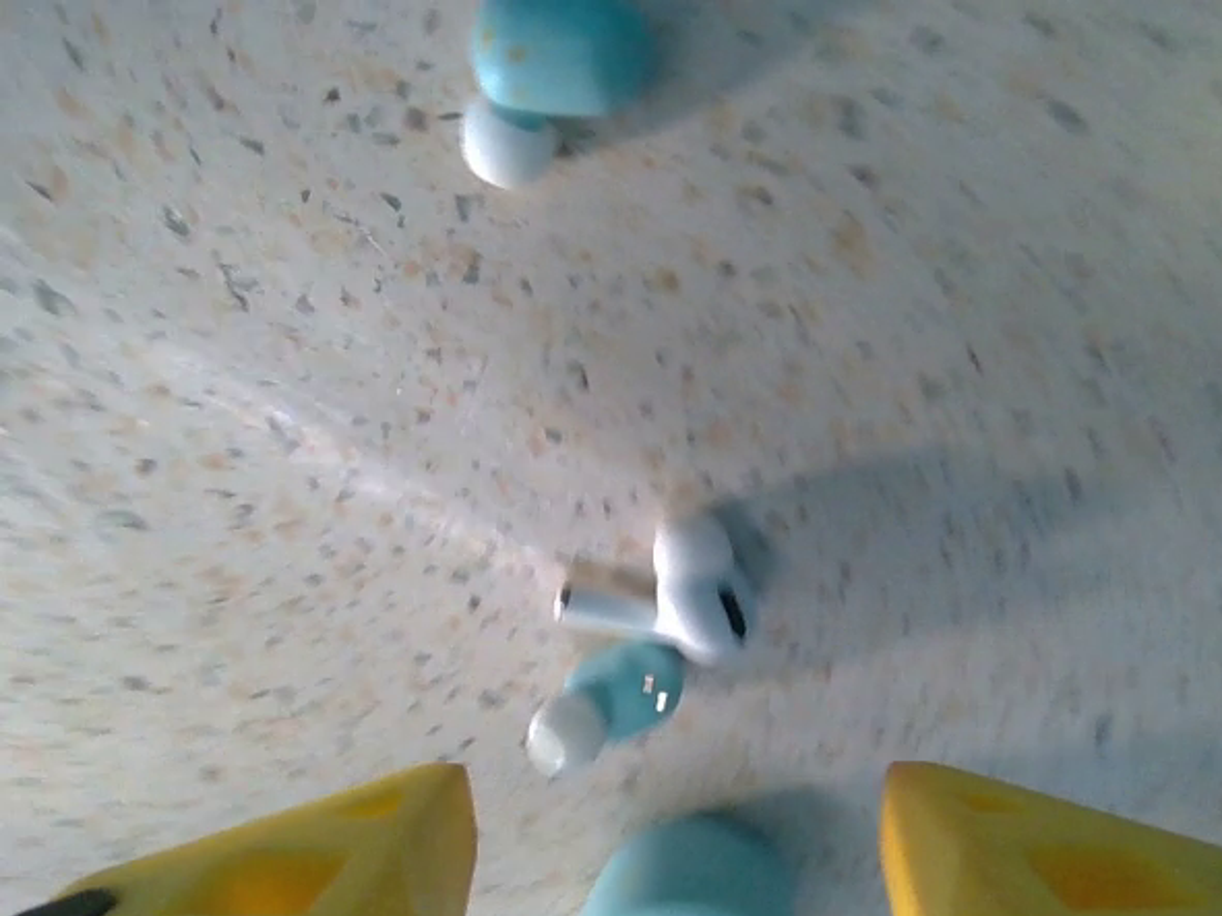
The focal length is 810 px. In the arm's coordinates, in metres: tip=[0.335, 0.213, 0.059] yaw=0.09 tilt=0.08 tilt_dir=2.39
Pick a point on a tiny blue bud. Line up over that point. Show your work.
Tiny blue bud: pixel (611, 708)
Going straight down, the gripper lands at: (687, 642)
Error right in the picture ≈ -0.012 m
Error up in the picture ≈ -0.013 m
Picture right, in the arm's axes = (cos(yaw), sin(yaw)) = (cos(0.09), sin(0.09)) = (0.996, 0.090)
Picture up, in the arm's axes = (-sin(yaw), cos(yaw)) = (-0.090, 0.996)
Move = error right * picture right + error up * picture up = -0.012 * (0.996, 0.090) + (-0.013) * (-0.090, 0.996) = (-0.011, -0.014) m
Target = tip + move = (0.335, 0.213) + (-0.011, -0.014) = (0.324, 0.199) m
Distance to move = sqrt((-0.011)^2 + (-0.014)^2) = 0.018 m
Already lined up (within 0.02 m)? 0.018 < 0.02, so yes
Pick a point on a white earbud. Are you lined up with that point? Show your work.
White earbud: pixel (683, 590)
Going straight down, the gripper lands at: (687, 642)
Error right in the picture ≈ 0.000 m
Error up in the picture ≈ 0.007 m
Picture right, in the arm's axes = (cos(yaw), sin(yaw)) = (cos(0.09), sin(0.09)) = (0.996, 0.090)
Picture up, in the arm's axes = (-sin(yaw), cos(yaw)) = (-0.090, 0.996)
Move = error right * picture right + error up * picture up = 0.000 * (0.996, 0.090) + 0.007 * (-0.090, 0.996) = (-0.001, 0.007) m
Target = tip + move = (0.335, 0.213) + (-0.001, 0.007) = (0.334, 0.220) m
Distance to move = sqrt((-0.001)^2 + 0.007^2) = 0.007 m
Lined up (within 0.02 m)? 0.007 < 0.02, so yes
